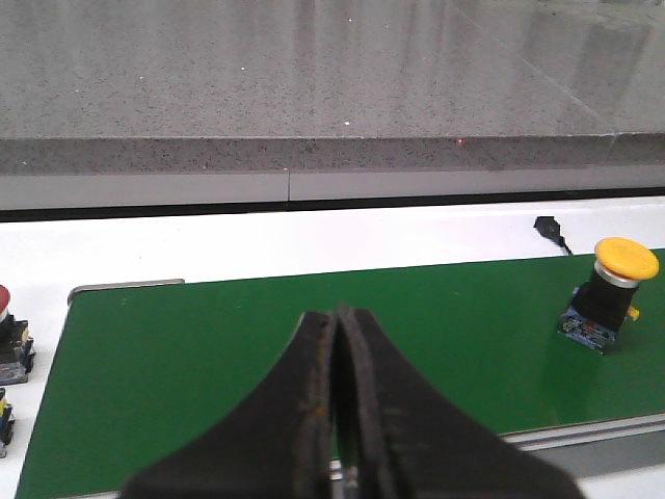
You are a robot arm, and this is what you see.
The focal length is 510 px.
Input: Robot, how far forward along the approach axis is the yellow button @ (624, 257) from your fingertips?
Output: 213 mm
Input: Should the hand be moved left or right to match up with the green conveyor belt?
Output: left
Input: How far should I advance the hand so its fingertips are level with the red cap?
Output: 227 mm
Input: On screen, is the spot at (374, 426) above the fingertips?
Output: no
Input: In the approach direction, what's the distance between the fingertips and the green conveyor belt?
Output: 182 mm
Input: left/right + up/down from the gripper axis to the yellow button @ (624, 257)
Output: right by 196 mm, down by 66 mm
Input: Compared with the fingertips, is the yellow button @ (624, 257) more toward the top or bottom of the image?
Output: top
